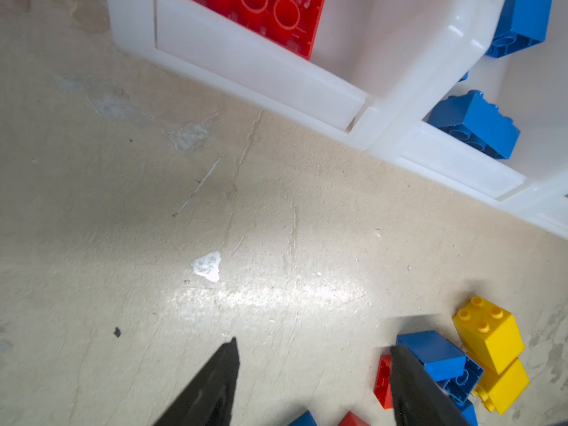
The approach depth from the fingertips to the loose legos at (431, 355) is about 6.4 cm.
With respect to the gripper tips, the lateral displacement of the loose legos at (431, 355) is 8.9 cm to the right.
